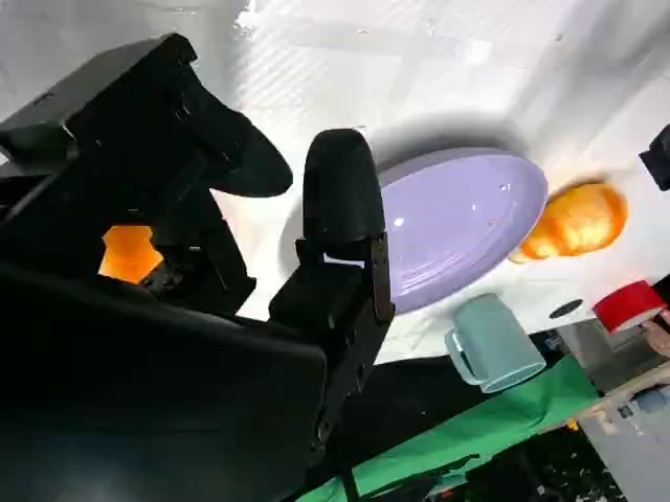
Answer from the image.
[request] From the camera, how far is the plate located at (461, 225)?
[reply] 335 mm
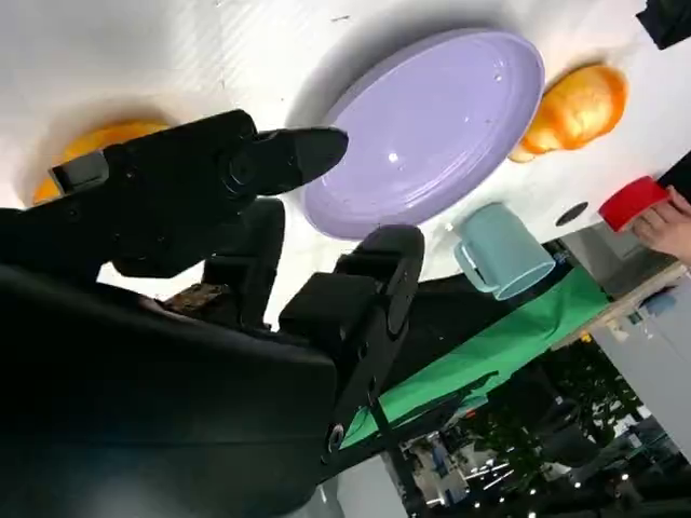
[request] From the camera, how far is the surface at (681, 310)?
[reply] 2137 mm
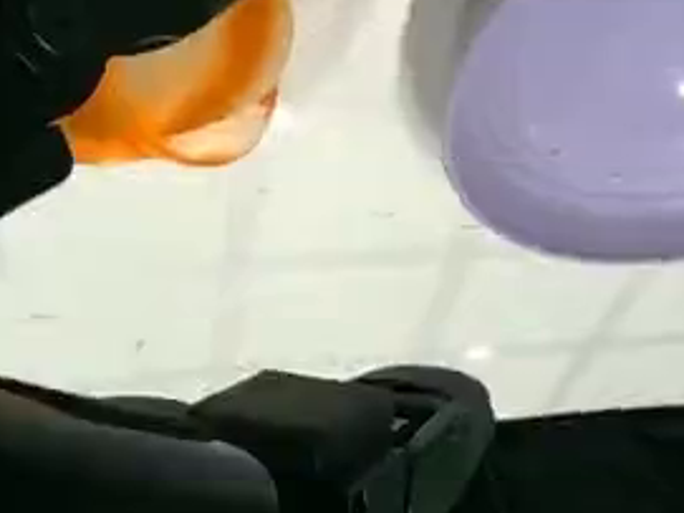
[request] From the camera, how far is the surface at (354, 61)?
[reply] 279 mm
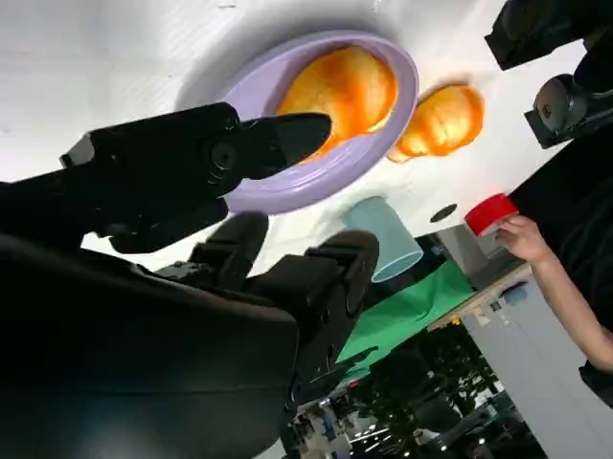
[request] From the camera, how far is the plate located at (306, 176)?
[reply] 374 mm
